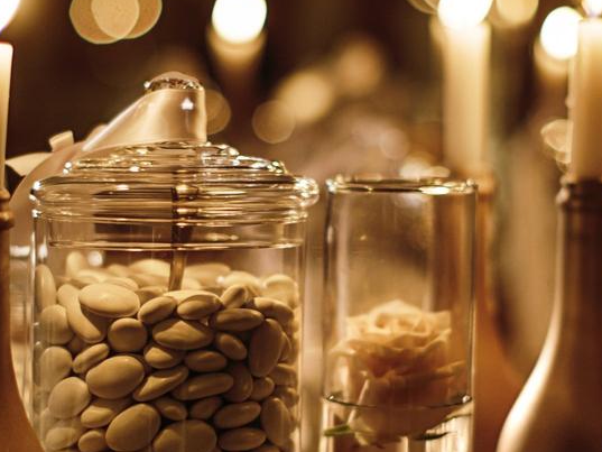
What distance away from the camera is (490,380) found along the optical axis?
914 millimetres

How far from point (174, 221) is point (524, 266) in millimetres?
924

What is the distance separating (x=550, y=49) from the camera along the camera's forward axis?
5.55 feet

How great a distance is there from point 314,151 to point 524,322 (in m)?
0.33

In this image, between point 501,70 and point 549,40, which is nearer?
point 549,40

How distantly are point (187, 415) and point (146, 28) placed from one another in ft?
9.00

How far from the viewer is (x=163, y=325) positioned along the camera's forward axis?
0.69 m

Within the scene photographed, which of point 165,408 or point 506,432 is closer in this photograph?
point 165,408

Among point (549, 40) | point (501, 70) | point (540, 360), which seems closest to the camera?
point (540, 360)

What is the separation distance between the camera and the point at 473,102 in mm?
973

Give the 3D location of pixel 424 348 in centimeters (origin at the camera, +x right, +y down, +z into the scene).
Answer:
(6, 6, 75)

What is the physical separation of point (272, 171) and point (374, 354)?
0.36 feet

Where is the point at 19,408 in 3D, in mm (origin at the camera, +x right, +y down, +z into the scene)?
(-131, 85, 659)

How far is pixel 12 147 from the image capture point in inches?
112

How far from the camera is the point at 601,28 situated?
0.84 m

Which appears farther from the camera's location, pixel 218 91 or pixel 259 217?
pixel 218 91

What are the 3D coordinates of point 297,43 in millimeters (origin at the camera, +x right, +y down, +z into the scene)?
(-8, -437, 3415)

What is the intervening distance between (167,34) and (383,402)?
2657 mm

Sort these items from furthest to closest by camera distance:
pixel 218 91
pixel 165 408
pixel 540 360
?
1. pixel 218 91
2. pixel 540 360
3. pixel 165 408

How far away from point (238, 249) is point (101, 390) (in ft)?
0.35

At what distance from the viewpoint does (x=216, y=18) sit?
2.54 meters

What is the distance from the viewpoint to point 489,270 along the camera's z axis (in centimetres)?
96

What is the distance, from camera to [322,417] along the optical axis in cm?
78
